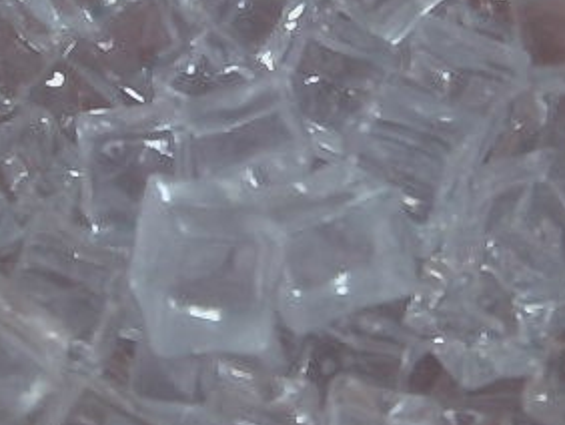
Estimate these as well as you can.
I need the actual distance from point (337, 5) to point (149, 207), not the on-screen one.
6.9 cm
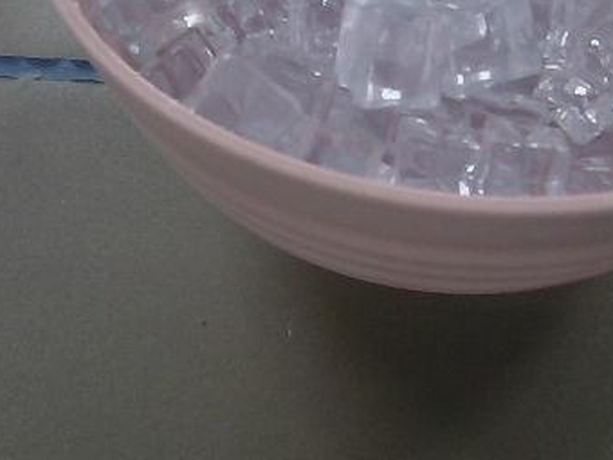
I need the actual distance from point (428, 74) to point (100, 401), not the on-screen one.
11.9 cm
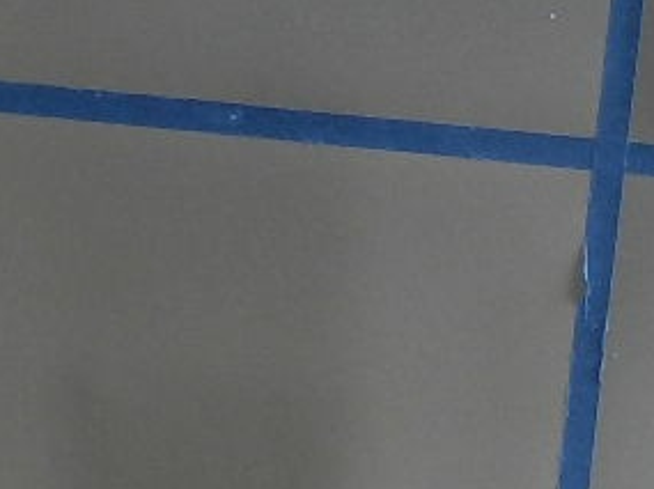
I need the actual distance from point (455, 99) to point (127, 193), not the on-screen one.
10.7 cm
